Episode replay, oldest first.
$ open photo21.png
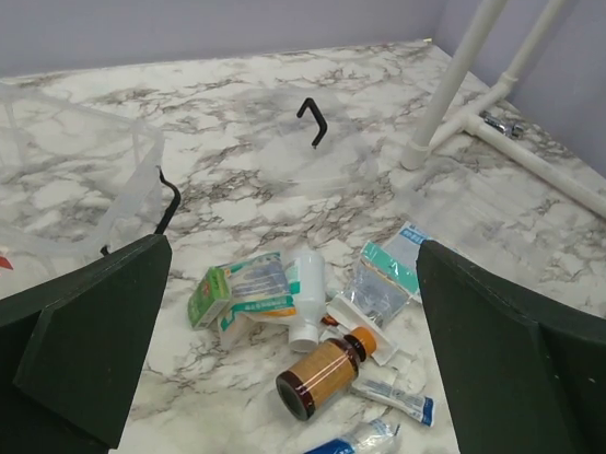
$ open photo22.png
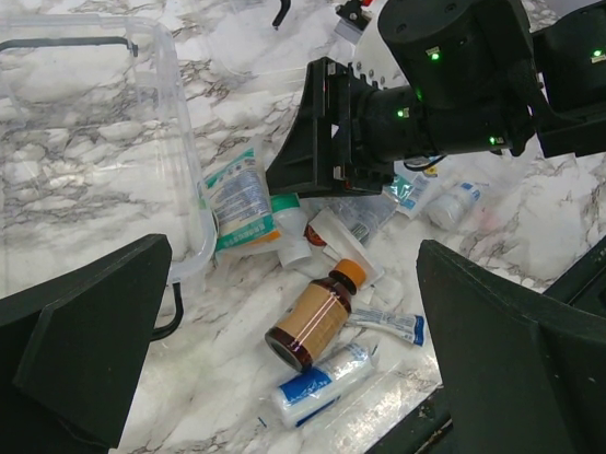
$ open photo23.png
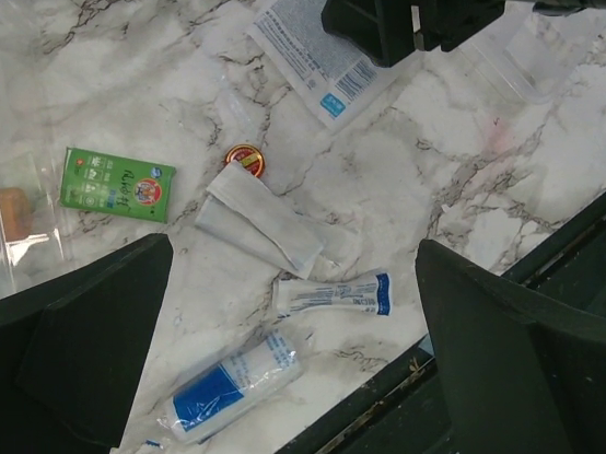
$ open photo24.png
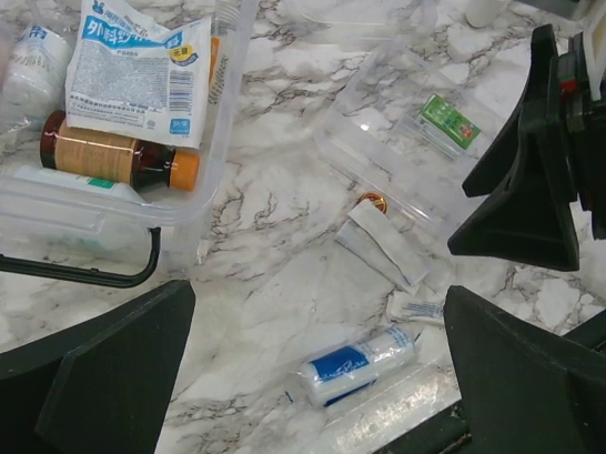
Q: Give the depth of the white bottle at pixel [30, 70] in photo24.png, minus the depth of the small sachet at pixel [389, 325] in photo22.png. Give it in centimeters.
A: -11.3
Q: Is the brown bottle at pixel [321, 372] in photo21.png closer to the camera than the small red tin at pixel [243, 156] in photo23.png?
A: no
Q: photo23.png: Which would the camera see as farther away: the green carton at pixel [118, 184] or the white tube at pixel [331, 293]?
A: white tube
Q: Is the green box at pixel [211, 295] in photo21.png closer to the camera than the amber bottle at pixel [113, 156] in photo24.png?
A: no
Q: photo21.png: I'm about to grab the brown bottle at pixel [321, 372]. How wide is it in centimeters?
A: 4.2
